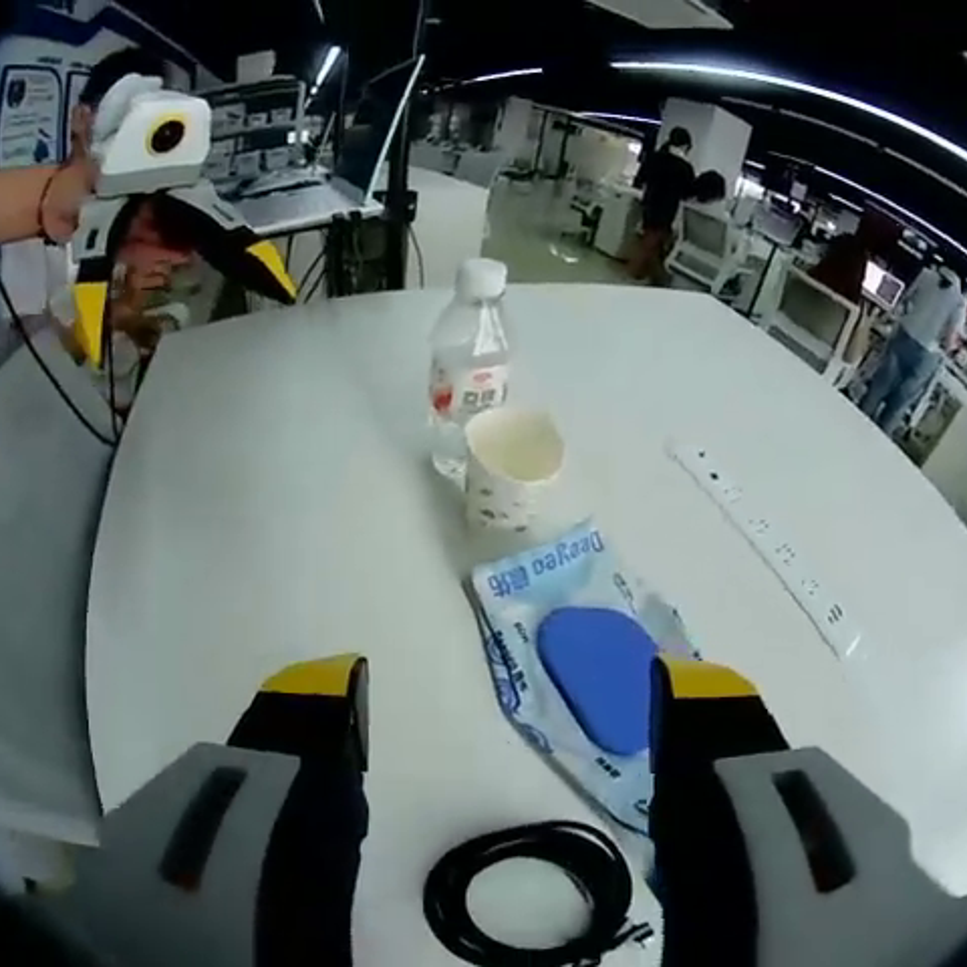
Q: How wide do my fingers need to spread to hold the cup at (514,444)? Reply in plain English.
A: In reality, the cup at (514,444) is 6.0 cm wide.
Q: Along its longest axis, how long is the cup at (514,444)? Reply in plain English.
A: Measured end to end, the cup at (514,444) is approximately 8.8 cm.
Q: Which of the white power strip at (820,603) and the white cap at (484,277) is at the greater distance from the camera? Reply in plain English.
A: Depth comparison of the white power strip at (820,603) and the white cap at (484,277): the farther is the white power strip.
Q: Camera-to-bottle at (470,343) range? Reply in plain English.
A: The bottle at (470,343) has a depth from the camera of 27.5 cm.
Q: depth from camera for the cup at (514,444)
Reply in plain English.
A: The camera's distance to the cup at (514,444) comes out to 28.6 cm.
